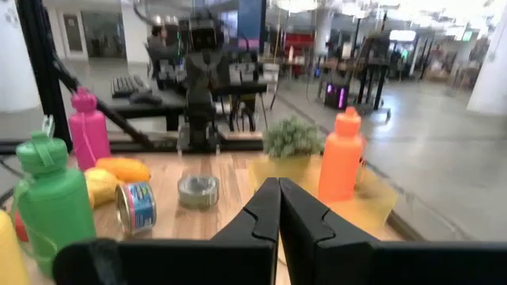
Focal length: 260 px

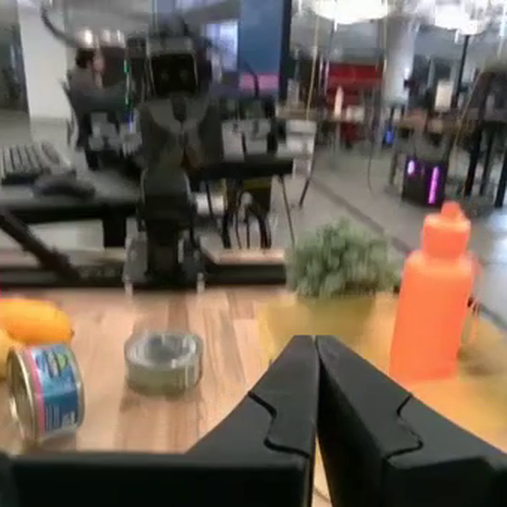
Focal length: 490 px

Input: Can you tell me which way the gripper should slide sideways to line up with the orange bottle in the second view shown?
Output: right
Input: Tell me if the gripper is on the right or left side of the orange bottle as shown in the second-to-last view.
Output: left
